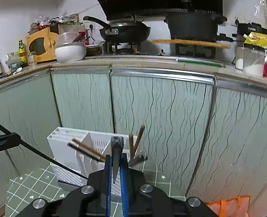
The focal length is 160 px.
Using depth, how far is the spot at 43,12 from the spot at 194,34? (Unit: centimeters) -> 143.4cm
Let me know the depth of the spot at 88,25. (Unit: centimeters) -> 126.4cm
The spot at 21,147 is less than 120cm from camera, true? -> yes
Depth order question: does the spot at 105,19 come after the spot at 201,43 going away from the camera? -> yes
